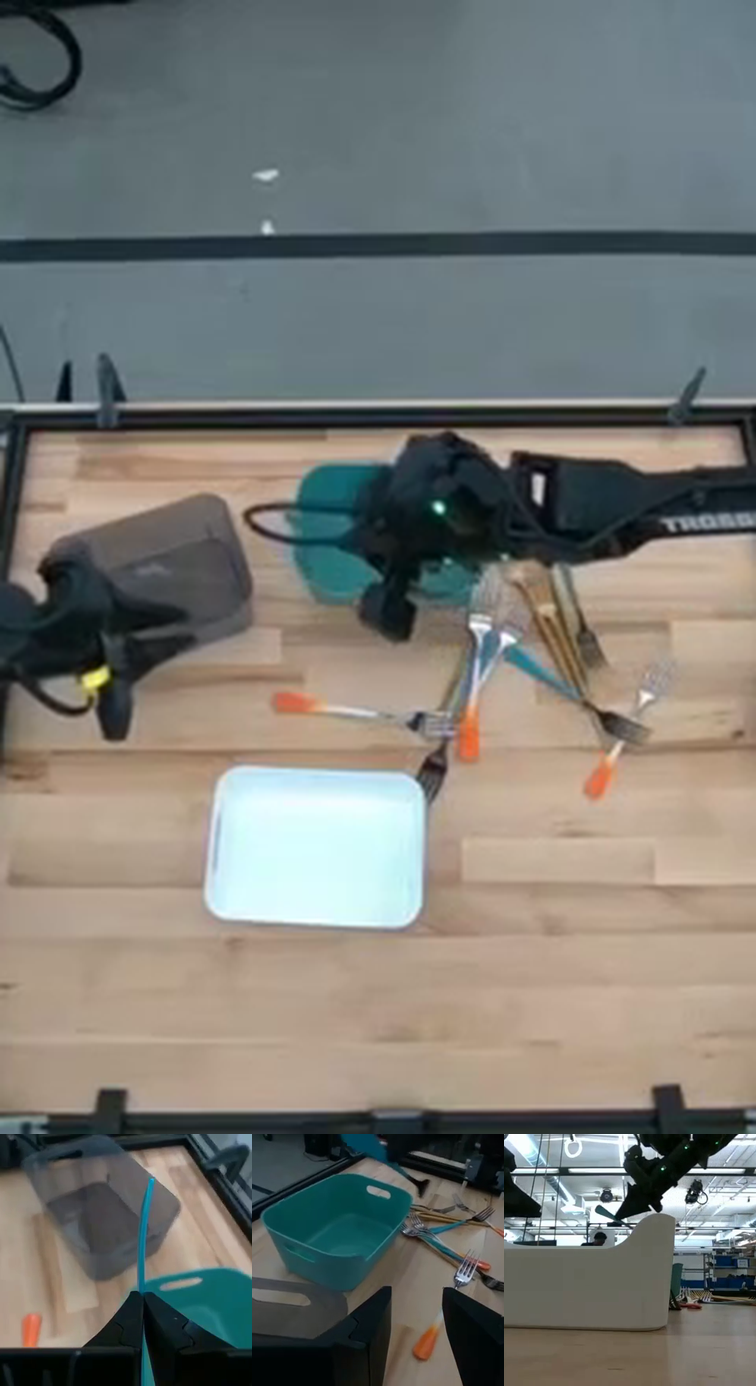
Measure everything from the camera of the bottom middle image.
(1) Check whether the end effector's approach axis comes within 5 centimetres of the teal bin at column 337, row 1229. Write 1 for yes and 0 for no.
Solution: 0
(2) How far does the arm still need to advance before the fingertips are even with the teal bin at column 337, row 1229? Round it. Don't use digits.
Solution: Thirty centimetres
